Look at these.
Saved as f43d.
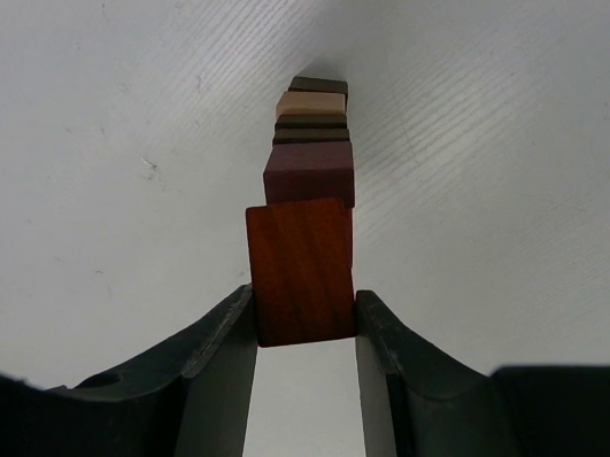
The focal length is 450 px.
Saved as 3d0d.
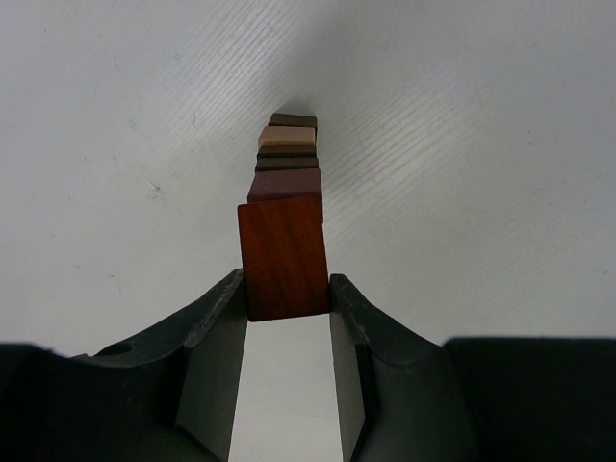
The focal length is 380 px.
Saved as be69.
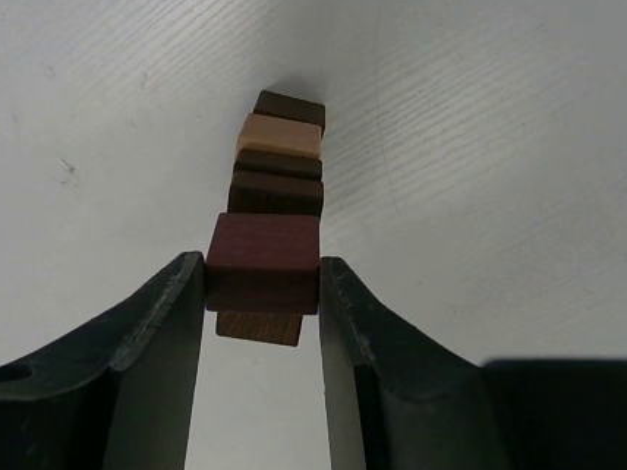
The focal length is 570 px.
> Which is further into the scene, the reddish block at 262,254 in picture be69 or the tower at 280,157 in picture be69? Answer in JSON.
{"answer": "tower"}
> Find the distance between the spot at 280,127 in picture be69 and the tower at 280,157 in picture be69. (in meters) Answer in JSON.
{"answer_m": 0.022}
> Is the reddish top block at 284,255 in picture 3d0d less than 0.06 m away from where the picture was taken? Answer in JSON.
{"answer": false}
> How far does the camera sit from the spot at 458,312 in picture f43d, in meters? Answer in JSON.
{"answer_m": 0.316}
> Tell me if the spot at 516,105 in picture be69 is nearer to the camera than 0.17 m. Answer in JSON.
{"answer": false}
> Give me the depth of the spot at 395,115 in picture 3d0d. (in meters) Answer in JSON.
{"answer_m": 0.246}
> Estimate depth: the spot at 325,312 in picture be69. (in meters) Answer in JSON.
{"answer_m": 0.126}
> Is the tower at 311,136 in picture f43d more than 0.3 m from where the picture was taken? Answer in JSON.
{"answer": false}
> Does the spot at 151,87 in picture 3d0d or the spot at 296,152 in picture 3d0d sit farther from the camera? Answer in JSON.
{"answer": "spot at 151,87 in picture 3d0d"}
